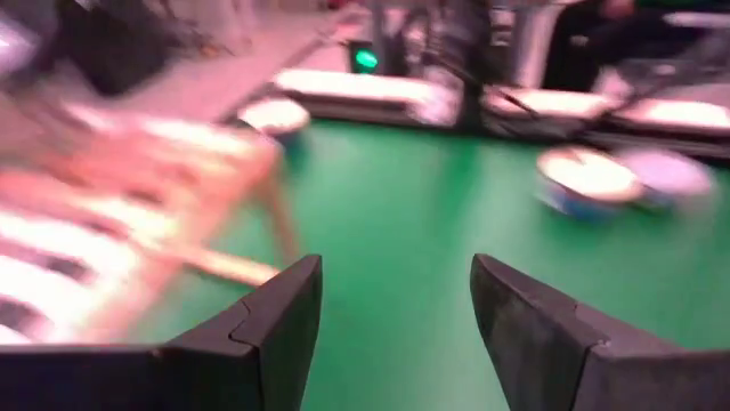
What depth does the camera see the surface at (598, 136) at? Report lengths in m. 0.515 m, roughly.
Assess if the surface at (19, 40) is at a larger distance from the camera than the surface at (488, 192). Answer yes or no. no
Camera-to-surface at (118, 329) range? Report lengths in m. I'd estimate 0.168 m.
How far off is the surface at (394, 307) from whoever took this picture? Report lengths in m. 0.346 m.
